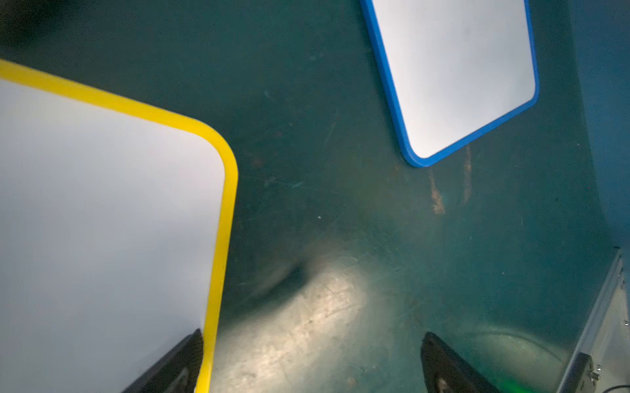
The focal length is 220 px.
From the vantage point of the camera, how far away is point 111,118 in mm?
84

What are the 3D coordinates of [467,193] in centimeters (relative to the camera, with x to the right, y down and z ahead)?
(12.7, -0.9, 18.1)

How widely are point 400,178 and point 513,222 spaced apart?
152 mm

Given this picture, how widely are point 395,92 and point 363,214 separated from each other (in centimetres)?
7.6

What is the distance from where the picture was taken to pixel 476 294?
0.191 metres

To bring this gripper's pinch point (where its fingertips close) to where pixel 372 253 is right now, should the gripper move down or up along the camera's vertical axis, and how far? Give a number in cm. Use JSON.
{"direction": "up", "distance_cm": 2.2}

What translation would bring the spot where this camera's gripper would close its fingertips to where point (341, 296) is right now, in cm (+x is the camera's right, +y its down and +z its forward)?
(1.7, 0.0, 3.6)

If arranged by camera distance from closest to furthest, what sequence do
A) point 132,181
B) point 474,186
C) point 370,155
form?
point 132,181 → point 370,155 → point 474,186

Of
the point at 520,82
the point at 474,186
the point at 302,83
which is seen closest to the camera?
the point at 302,83

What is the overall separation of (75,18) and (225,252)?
3.84 inches

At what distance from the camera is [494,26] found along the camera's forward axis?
0.187m

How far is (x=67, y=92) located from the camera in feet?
0.258

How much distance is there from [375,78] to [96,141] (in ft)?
0.467

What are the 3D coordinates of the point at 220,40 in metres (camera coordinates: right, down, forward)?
(-0.042, -0.070, 0.100)

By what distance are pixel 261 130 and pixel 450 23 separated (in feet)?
0.546

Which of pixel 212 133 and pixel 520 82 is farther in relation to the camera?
pixel 520 82

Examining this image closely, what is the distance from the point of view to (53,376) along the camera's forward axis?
0.080m

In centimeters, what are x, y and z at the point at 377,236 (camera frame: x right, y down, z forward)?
(4.2, 1.8, 14.2)

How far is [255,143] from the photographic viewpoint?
10.8cm

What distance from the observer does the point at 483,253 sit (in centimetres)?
19.4

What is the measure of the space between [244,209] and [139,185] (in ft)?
0.139

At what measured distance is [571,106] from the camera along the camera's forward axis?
0.259 m

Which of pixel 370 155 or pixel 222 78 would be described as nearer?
pixel 222 78

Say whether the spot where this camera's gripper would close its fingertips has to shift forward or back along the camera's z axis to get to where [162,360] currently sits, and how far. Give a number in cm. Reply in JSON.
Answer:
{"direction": "back", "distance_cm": 2.1}

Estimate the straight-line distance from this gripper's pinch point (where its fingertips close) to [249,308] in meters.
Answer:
0.034

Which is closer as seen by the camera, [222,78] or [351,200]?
[222,78]

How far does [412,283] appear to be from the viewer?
0.516 feet
